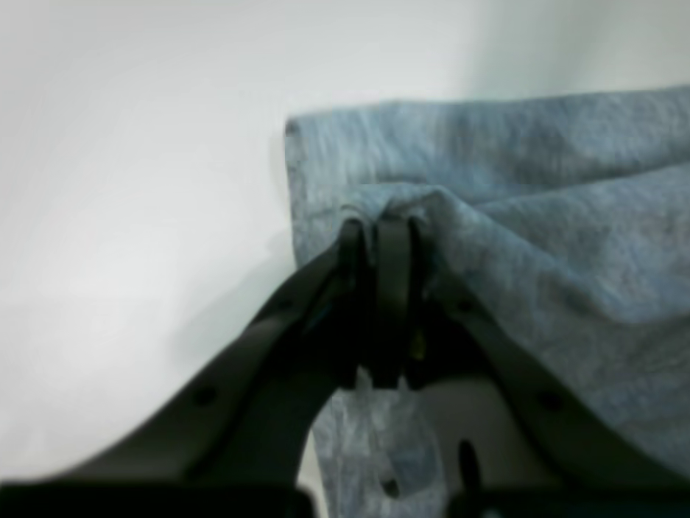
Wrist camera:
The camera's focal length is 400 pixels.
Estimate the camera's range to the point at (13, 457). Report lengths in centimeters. Roughly 16.5cm from the viewpoint.
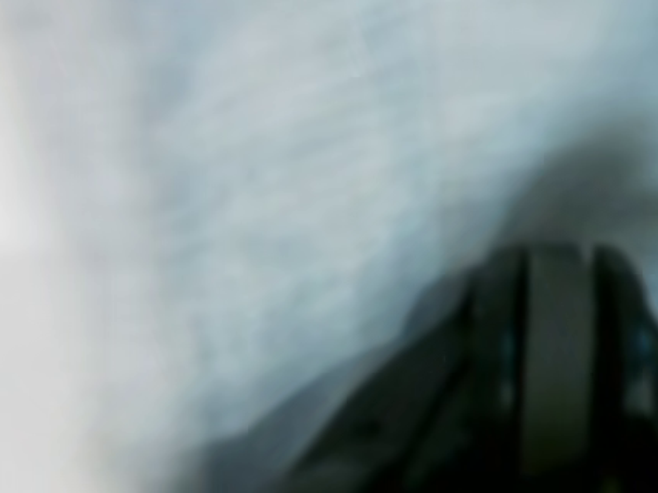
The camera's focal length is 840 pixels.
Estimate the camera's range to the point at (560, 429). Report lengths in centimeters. Roughly 9.0cm from the viewpoint.
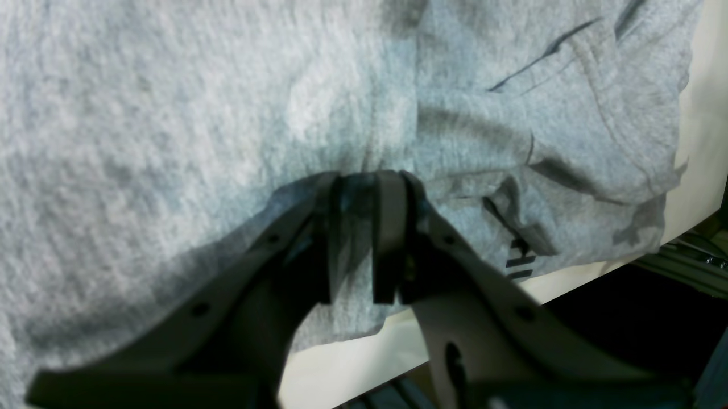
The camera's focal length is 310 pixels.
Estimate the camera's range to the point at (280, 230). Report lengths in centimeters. Roughly 8.9cm from the viewpoint.
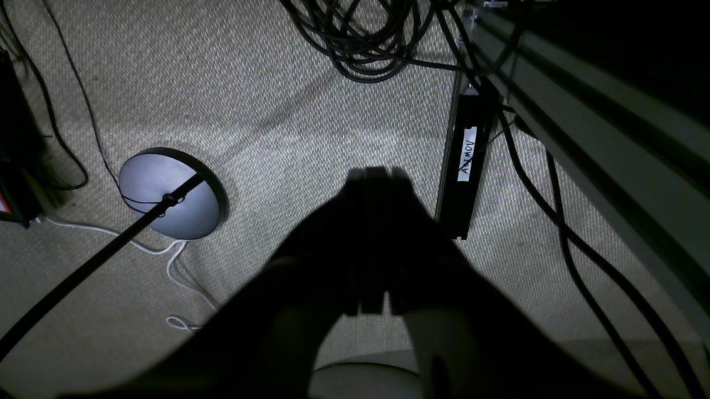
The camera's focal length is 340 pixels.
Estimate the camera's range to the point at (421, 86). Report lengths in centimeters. Roughly 42.4cm from the viewpoint.
